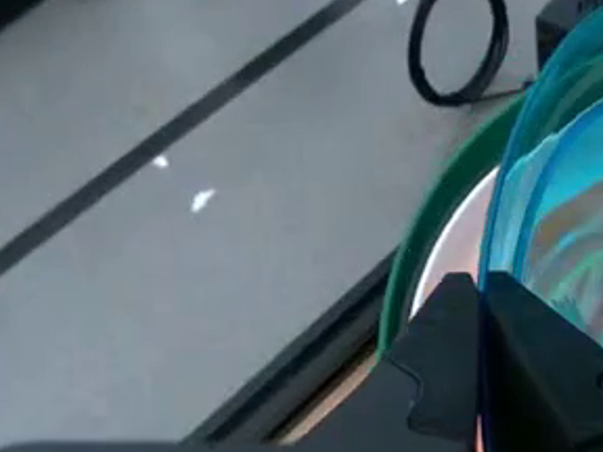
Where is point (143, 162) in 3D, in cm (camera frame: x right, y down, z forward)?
(-36.4, -15.3, 168.1)

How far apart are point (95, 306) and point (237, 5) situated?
3.030 ft

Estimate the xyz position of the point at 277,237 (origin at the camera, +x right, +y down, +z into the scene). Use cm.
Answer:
(-4.4, 2.3, 143.1)

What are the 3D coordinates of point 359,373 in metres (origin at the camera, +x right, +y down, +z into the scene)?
(0.024, 0.060, 0.277)

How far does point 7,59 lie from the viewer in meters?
2.088

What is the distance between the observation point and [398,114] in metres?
1.508

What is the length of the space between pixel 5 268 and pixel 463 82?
1098 millimetres

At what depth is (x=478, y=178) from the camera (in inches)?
9.91

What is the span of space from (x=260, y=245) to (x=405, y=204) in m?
0.309

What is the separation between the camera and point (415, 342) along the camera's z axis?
0.258 ft

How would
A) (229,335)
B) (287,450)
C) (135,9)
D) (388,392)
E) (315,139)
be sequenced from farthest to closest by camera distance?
(135,9)
(315,139)
(229,335)
(388,392)
(287,450)

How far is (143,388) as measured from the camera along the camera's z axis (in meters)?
1.341

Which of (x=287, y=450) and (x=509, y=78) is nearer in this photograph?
(x=287, y=450)

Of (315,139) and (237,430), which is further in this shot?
(315,139)

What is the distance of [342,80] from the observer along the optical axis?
1.623 m

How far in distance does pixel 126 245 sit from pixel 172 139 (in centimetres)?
29.7

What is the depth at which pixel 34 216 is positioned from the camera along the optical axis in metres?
1.693

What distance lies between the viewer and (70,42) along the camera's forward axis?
2048 mm

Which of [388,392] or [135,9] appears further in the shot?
[135,9]

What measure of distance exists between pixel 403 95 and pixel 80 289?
0.814 m

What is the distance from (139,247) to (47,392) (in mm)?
331

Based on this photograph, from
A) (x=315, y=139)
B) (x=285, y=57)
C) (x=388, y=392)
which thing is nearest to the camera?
(x=388, y=392)

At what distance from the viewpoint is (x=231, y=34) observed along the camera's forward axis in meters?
1.854
